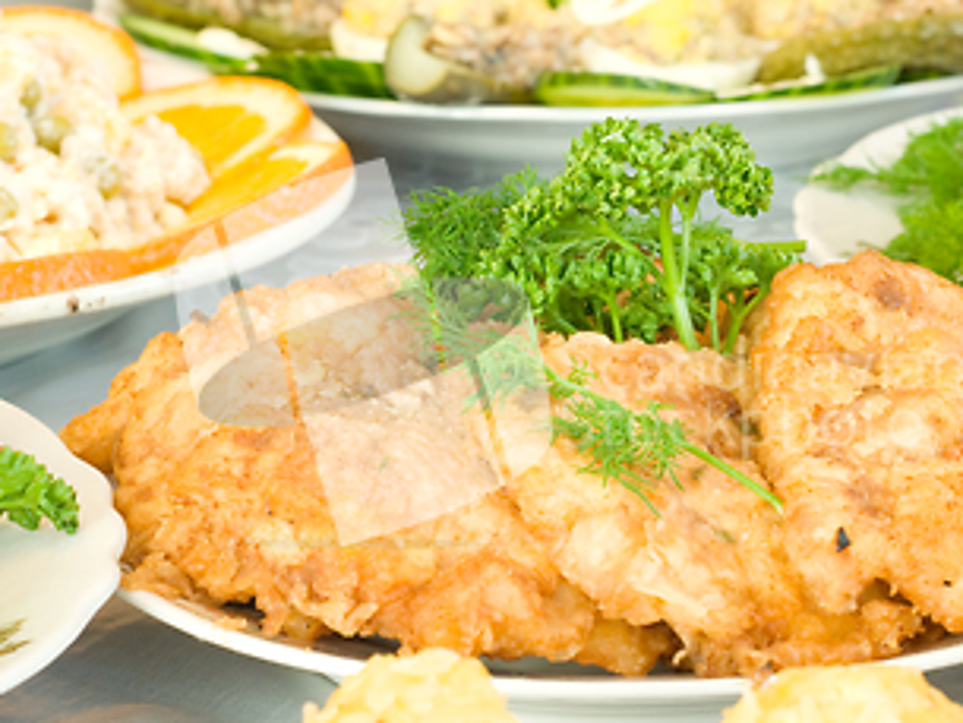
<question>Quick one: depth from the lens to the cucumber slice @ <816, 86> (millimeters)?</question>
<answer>About 779 millimeters from the camera.</answer>
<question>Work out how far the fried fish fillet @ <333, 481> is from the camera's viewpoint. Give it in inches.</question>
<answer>Its depth is about 18.9 inches.</answer>
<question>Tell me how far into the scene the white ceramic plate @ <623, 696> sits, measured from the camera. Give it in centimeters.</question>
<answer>It's about 44.6 centimeters away.</answer>
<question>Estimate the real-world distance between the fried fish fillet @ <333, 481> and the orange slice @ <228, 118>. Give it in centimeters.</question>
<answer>Close to 28.0 centimeters.</answer>
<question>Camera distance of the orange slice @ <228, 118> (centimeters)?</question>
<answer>Around 73.8 centimeters.</answer>
